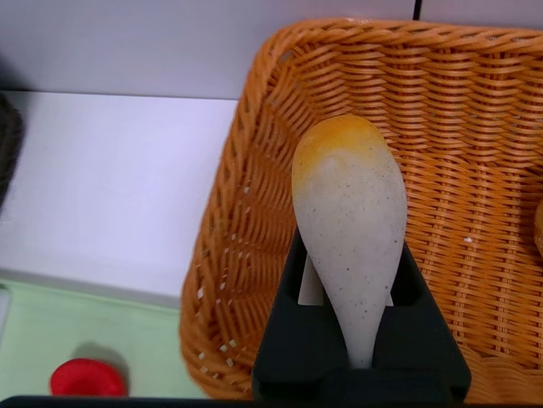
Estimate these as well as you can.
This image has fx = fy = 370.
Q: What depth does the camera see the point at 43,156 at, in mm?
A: 341 millimetres.
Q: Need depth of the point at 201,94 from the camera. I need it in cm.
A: 31.2 centimetres.
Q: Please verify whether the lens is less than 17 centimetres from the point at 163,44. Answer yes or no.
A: No.
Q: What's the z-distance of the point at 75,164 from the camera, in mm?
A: 331 millimetres.
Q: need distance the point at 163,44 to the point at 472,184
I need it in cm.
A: 22.8 centimetres.
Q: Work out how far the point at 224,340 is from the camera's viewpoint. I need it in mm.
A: 168 millimetres.
